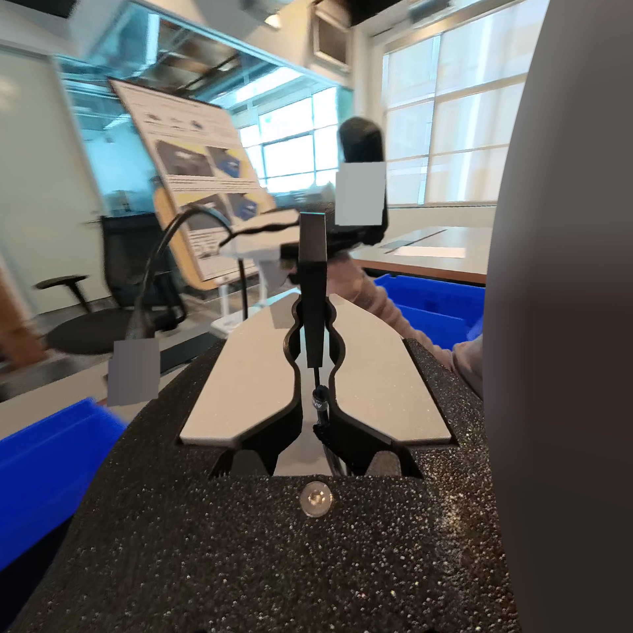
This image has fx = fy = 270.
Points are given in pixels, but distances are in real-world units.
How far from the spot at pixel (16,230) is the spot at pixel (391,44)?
~16.5ft

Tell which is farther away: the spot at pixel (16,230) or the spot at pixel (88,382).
the spot at pixel (16,230)

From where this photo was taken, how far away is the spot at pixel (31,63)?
~8.2ft

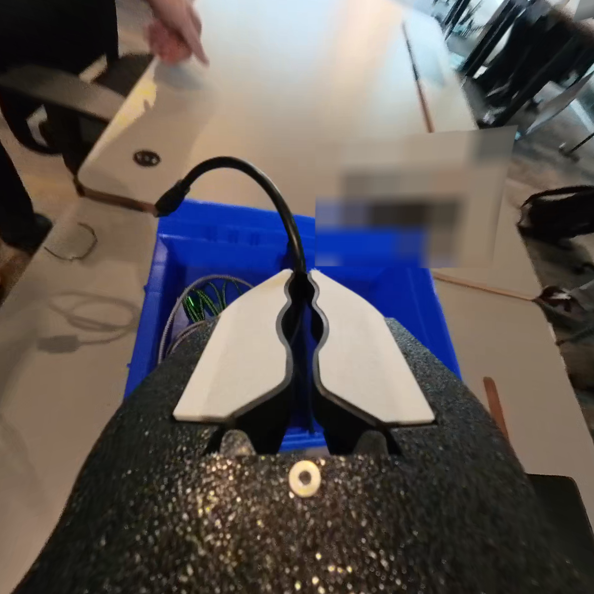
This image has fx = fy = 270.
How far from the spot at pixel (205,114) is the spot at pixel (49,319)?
~1.3ft

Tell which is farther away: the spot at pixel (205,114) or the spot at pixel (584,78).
the spot at pixel (584,78)

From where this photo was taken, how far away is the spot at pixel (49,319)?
~0.9ft

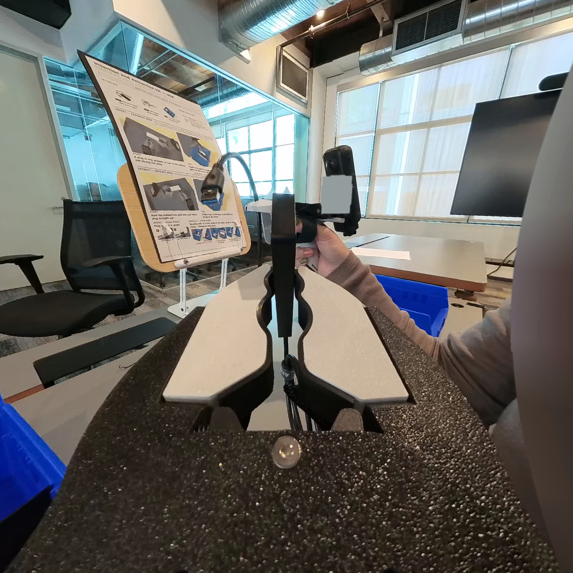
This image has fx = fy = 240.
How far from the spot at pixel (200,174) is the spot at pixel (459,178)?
~8.8ft

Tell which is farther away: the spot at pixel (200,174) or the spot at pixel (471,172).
the spot at pixel (471,172)

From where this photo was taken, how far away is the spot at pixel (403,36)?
~8.9ft

